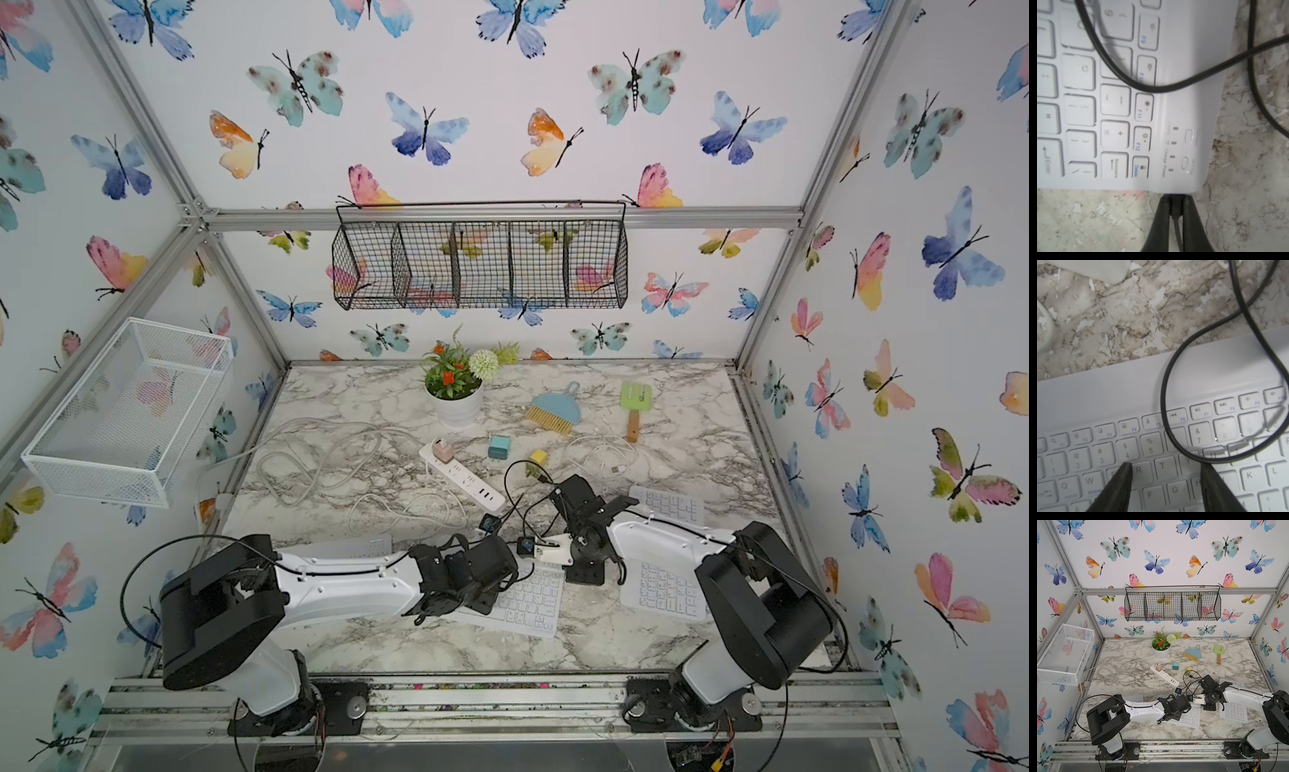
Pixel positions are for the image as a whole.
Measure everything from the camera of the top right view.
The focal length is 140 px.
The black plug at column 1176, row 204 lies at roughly 4in from the camera.
